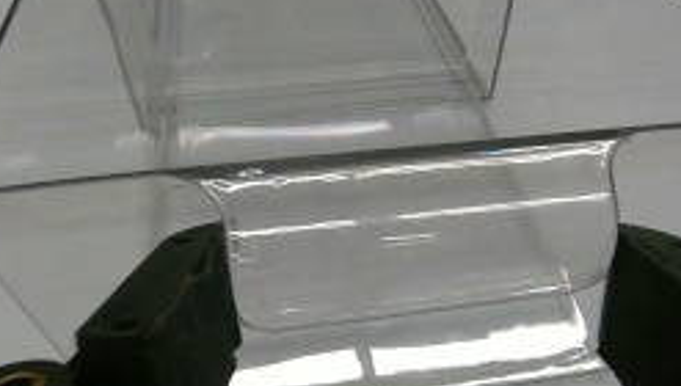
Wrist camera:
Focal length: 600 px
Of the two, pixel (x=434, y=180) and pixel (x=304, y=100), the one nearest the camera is pixel (x=434, y=180).
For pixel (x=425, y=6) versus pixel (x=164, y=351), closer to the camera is pixel (x=164, y=351).
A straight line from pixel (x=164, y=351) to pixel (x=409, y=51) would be 25.6 cm long.
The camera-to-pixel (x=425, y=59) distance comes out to 29.8 cm.
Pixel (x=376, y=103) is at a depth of 27.1 cm.
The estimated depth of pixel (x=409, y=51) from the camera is 30.2 cm.
